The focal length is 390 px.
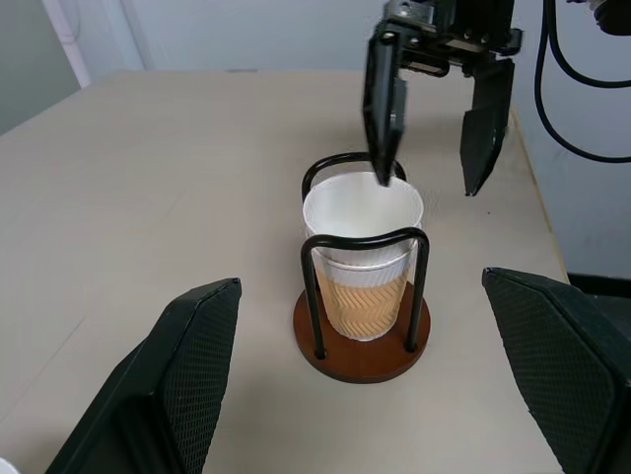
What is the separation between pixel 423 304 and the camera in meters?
0.296

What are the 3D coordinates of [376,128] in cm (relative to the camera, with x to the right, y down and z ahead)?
(2.9, -5.3, 18.8)

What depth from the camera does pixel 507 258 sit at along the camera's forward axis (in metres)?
0.334

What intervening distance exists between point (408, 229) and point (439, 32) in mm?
103

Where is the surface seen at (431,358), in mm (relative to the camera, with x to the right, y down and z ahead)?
(83, 86, 276)

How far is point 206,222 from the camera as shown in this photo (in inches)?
15.11

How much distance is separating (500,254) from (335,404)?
0.637 feet

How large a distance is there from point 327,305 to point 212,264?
0.421 feet

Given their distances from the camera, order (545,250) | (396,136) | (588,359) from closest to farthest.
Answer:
(588,359) < (396,136) < (545,250)

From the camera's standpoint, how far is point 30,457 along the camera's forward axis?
0.247 meters

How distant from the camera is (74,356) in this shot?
0.968ft

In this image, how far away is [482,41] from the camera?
203 millimetres

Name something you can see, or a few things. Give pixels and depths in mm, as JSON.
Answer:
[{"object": "nested cups", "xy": [363, 267], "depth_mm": 215}]

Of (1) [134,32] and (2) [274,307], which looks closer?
(2) [274,307]

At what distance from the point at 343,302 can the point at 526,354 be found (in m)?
0.164

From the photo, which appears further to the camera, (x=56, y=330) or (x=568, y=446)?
(x=56, y=330)

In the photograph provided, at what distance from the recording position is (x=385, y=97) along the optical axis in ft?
0.613

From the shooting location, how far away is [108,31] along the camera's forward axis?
79.0cm
